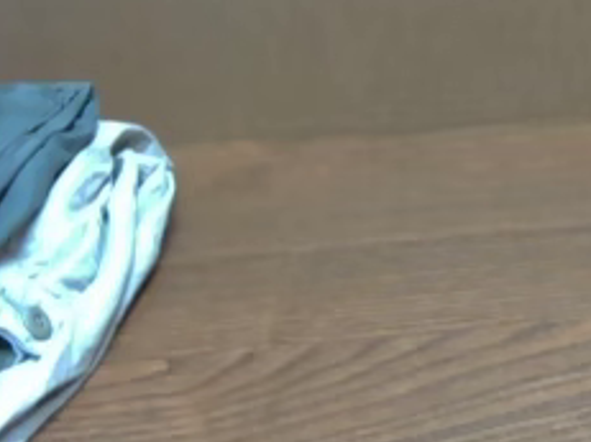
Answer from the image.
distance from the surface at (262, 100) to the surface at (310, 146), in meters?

That's roughly 0.048 m.

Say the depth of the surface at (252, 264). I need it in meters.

I'd estimate 0.482 m.

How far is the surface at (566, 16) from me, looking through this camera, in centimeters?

Approximately 57.4 cm.

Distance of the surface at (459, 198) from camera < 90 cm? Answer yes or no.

Yes

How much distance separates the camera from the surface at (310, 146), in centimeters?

About 61.1 cm from the camera.

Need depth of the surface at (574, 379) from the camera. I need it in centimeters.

Approximately 36.0 cm.

